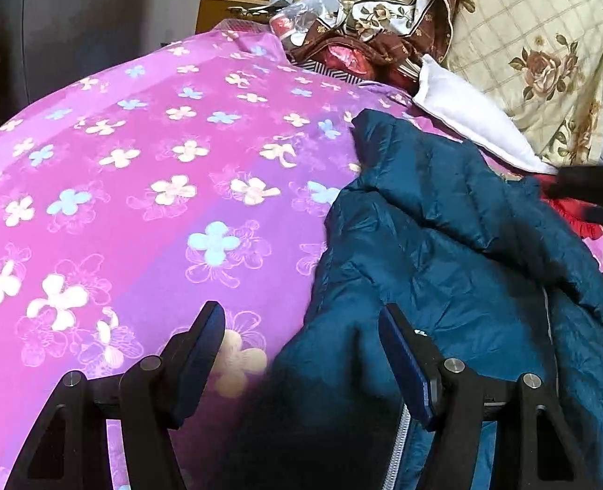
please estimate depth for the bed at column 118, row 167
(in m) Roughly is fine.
0.23
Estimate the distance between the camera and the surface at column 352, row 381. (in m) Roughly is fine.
0.14
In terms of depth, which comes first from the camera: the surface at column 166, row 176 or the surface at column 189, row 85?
surface at column 166, row 176
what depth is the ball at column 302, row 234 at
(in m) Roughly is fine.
Not in the image.
